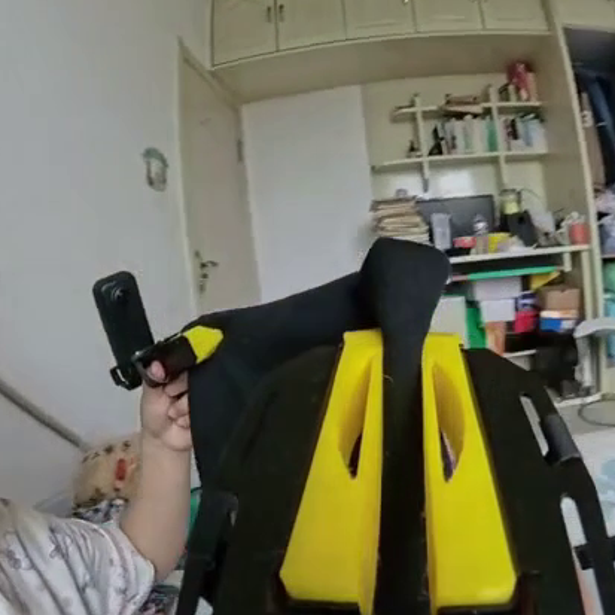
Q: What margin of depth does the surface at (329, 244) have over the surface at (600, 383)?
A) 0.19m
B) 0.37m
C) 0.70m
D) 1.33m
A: D)
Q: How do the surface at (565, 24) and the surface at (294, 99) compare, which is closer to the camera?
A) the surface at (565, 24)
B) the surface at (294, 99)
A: A)
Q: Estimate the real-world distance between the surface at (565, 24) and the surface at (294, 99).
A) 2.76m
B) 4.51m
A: A)
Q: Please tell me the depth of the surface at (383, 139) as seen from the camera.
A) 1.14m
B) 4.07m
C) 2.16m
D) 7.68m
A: B)
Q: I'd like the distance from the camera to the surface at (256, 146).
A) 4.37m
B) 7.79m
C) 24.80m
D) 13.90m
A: A)
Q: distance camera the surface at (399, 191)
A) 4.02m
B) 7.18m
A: A)
